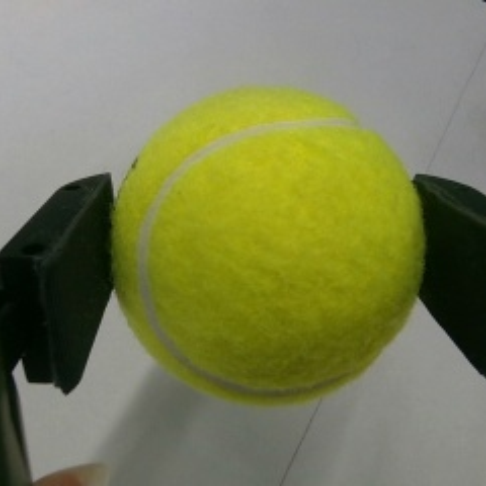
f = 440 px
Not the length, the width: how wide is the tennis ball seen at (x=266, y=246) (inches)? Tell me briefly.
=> Side to side, the width of the tennis ball seen at (x=266, y=246) is about 2.6in.
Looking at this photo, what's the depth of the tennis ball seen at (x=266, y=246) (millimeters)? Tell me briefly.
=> Measured from the camera, the tennis ball seen at (x=266, y=246) is 79mm away.
